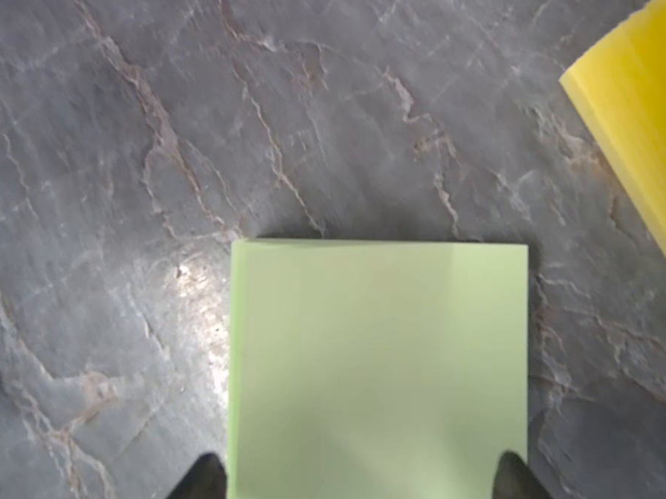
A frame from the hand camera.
Q: distance between the spot at pixel (52,442) and the spot at pixel (624,176)?
A) 17.9 cm
B) 32.2 cm
A
Between the spot at pixel (262,235) and the spot at pixel (346,460), which is at greater depth?
A) the spot at pixel (262,235)
B) the spot at pixel (346,460)
A
Depth to the spot at pixel (624,269), please.
A) 4.3 cm
B) 13.2 cm
C) 9.1 cm
D) 6.2 cm
B
is the spot at pixel (624,176) more distant from the lens than the spot at pixel (52,442)
A) No
B) Yes
A
